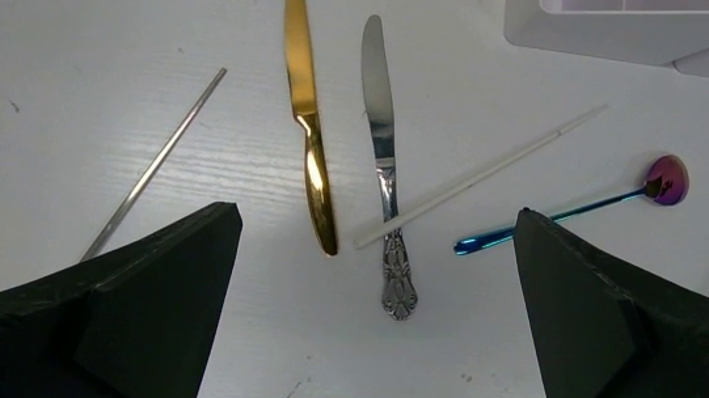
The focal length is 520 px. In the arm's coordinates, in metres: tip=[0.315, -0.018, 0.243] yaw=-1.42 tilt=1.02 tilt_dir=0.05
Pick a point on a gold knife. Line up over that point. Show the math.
Gold knife: at (309, 143)
Going straight down, the gripper lands at: (336, 222)
Offset right in the image ≈ -0.021 m
Offset up in the image ≈ 0.058 m
Image right, in the arm's axes = (cos(yaw), sin(yaw)) = (cos(-1.42), sin(-1.42)) = (0.150, -0.989)
Image up, in the arm's axes = (-sin(yaw), cos(yaw)) = (0.989, 0.150)
Move = offset right · image right + offset up · image up = -0.021 · (0.150, -0.989) + 0.058 · (0.989, 0.150) = (0.054, 0.029) m
Target = tip + move = (0.315, -0.018) + (0.054, 0.029) = (0.369, 0.011) m
Distance to move = √(0.054² + 0.029²) = 0.061 m
Lined up to begin with (within 0.02 m)? 0.061 ≥ 0.02, so no
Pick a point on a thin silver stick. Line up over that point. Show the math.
Thin silver stick: at (155, 164)
Going straight down, the gripper lands at: (336, 222)
Offset right in the image ≈ -0.128 m
Offset up in the image ≈ 0.040 m
Image right, in the arm's axes = (cos(yaw), sin(yaw)) = (cos(-1.42), sin(-1.42)) = (0.150, -0.989)
Image up, in the arm's axes = (-sin(yaw), cos(yaw)) = (0.989, 0.150)
Move = offset right · image right + offset up · image up = -0.128 · (0.150, -0.989) + 0.040 · (0.989, 0.150) = (0.020, 0.133) m
Target = tip + move = (0.315, -0.018) + (0.020, 0.133) = (0.335, 0.115) m
Distance to move = √(0.020² + 0.133²) = 0.134 m
Lined up to begin with (within 0.02 m)? 0.134 ≥ 0.02, so no
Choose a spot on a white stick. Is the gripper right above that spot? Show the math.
White stick: at (480, 176)
Going straight down, the gripper lands at: (336, 222)
Offset right in the image ≈ 0.109 m
Offset up in the image ≈ 0.037 m
Image right, in the arm's axes = (cos(yaw), sin(yaw)) = (cos(-1.42), sin(-1.42)) = (0.150, -0.989)
Image up, in the arm's axes = (-sin(yaw), cos(yaw)) = (0.989, 0.150)
Move = offset right · image right + offset up · image up = 0.109 · (0.150, -0.989) + 0.037 · (0.989, 0.150) = (0.053, -0.102) m
Target = tip + move = (0.315, -0.018) + (0.053, -0.102) = (0.368, -0.120) m
Distance to move = √(0.053² + (-0.102)²) = 0.115 m
Lined up (within 0.02 m)? 0.115 ≥ 0.02, so no
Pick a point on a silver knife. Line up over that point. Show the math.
Silver knife: at (382, 136)
Going straight down, the gripper lands at: (336, 222)
Offset right in the image ≈ 0.032 m
Offset up in the image ≈ 0.065 m
Image right, in the arm's axes = (cos(yaw), sin(yaw)) = (cos(-1.42), sin(-1.42)) = (0.150, -0.989)
Image up, in the arm's axes = (-sin(yaw), cos(yaw)) = (0.989, 0.150)
Move = offset right · image right + offset up · image up = 0.032 · (0.150, -0.989) + 0.065 · (0.989, 0.150) = (0.069, -0.022) m
Target = tip + move = (0.315, -0.018) + (0.069, -0.022) = (0.384, -0.040) m
Distance to move = √(0.069² + (-0.022)²) = 0.072 m
Lined up to begin with (within 0.02 m)? 0.072 ≥ 0.02, so no
